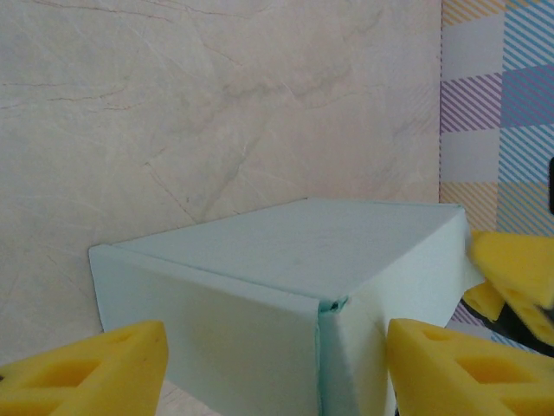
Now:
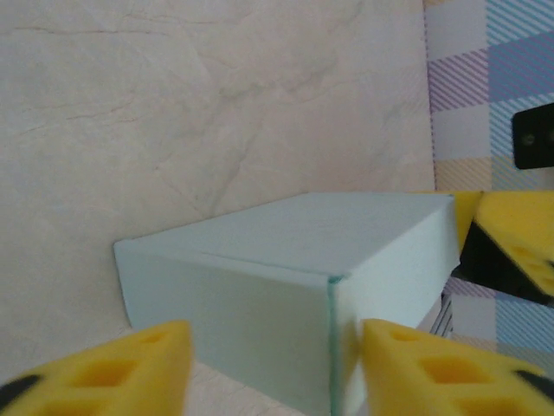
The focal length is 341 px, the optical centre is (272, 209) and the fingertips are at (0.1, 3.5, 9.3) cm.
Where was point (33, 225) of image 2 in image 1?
out of view
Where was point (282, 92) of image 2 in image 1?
[290, 96]
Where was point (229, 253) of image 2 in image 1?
[216, 267]
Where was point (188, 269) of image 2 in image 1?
[167, 282]
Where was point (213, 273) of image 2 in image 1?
[194, 289]
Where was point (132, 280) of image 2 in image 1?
[106, 286]
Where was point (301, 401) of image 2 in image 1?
out of view
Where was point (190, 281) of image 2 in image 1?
[168, 294]
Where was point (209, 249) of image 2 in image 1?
[193, 259]
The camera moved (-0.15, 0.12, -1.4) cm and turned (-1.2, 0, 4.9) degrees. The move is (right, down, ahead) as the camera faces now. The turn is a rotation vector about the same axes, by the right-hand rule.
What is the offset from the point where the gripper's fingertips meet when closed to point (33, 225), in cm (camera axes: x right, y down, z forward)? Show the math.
In image 1: out of view, so can't triangulate
Estimated depth ≈ 12.1 cm
Right of the camera = (x - centre x) * depth / focal length = (33 - 272) * 12.1 / 341 = -8.5 cm
Down from the camera = (y - centre y) * depth / focal length = (225 - 209) * 12.1 / 341 = 0.6 cm
Offset = (right, down, depth) - fingertips = (-8.5, 0.6, 12.1) - (0.1, 3.5, 9.3) = (-8.6, -2.9, 2.8) cm
Would the fingertips close on that exact spot? no
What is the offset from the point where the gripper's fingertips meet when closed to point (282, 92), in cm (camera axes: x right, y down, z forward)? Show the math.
In image 1: (290, 96)
Lens distortion: small
Corrected for the turn = (290, 96) rotated by (1.2, 0, -4.9) degrees = (280, 87)
Disparity in y = 87 - 92 = -5 px, too small to triangulate
Estimated depth ≈ 23.8 cm
Right of the camera = (x - centre x) * depth / focal length = (282 - 272) * 23.8 / 341 = 0.7 cm
Down from the camera = (y - centre y) * depth / focal length = (92 - 209) * 23.8 / 341 = -8.2 cm
Offset = (right, down, depth) - fingertips = (0.7, -8.2, 23.8) - (0.1, 3.5, 9.3) = (0.6, -11.7, 14.5) cm
Would the fingertips close on that exact spot? no
